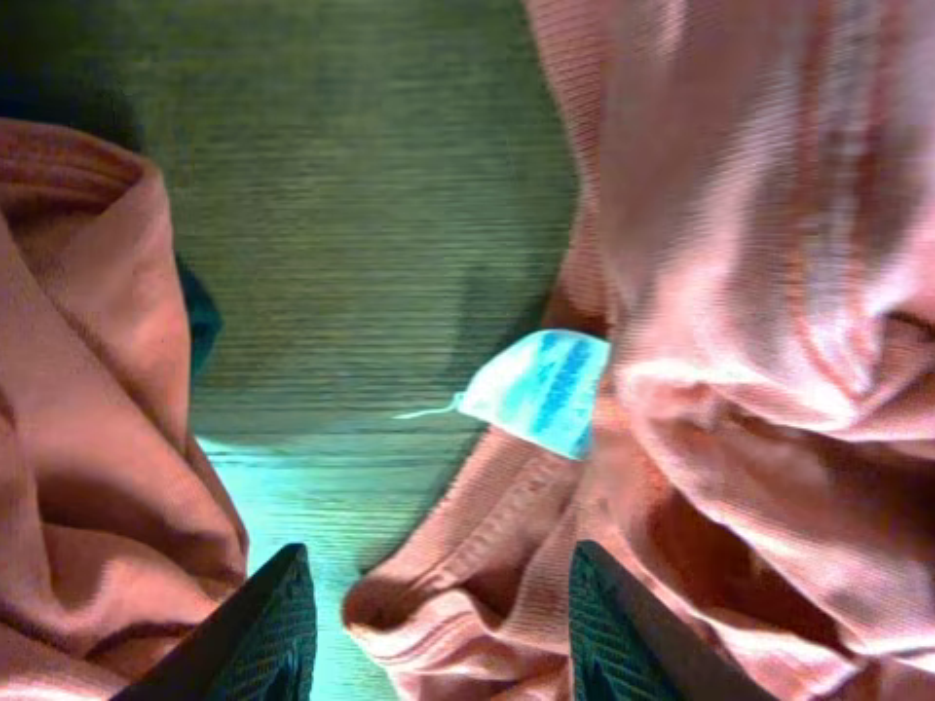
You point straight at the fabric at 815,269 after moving 53 mm right and 43 mm up.
